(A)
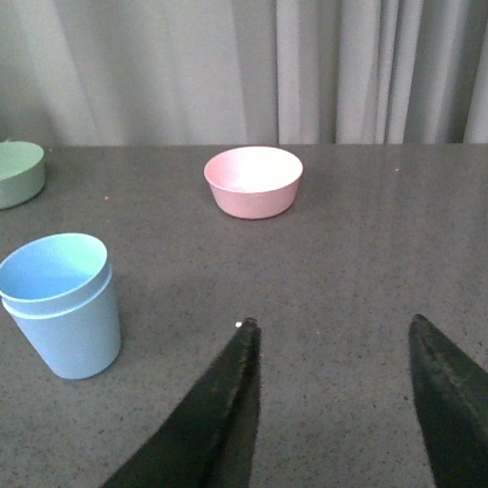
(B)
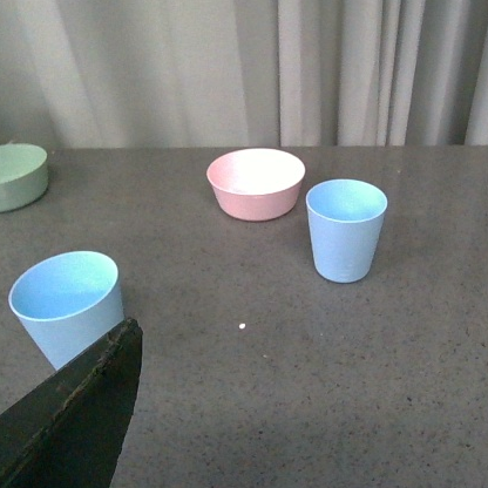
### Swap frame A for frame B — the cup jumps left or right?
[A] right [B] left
A

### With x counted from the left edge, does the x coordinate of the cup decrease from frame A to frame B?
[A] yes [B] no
B

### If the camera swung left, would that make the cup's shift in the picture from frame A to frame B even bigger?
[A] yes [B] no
A

